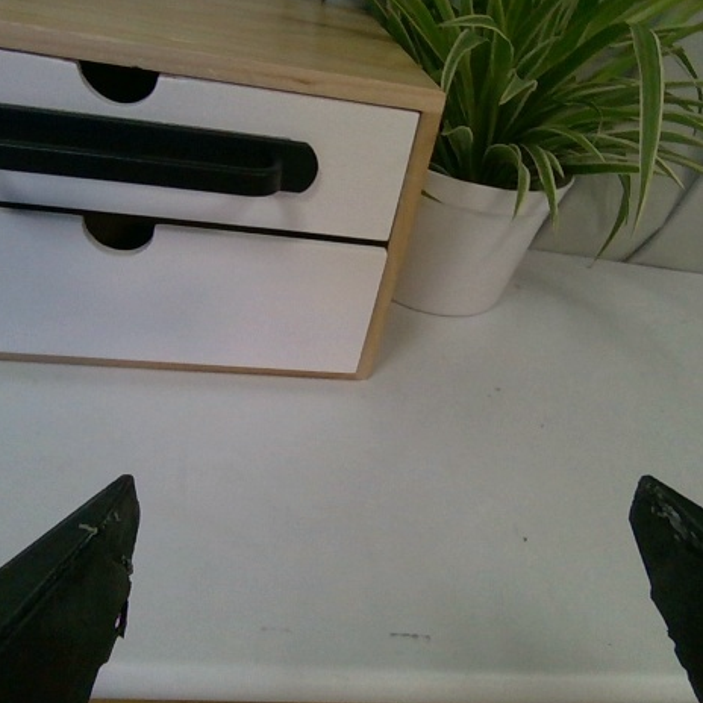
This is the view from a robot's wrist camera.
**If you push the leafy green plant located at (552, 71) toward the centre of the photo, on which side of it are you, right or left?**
right

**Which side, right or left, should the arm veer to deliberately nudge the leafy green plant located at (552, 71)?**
right

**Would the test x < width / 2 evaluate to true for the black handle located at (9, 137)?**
yes

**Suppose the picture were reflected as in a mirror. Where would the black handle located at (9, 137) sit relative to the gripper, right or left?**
right

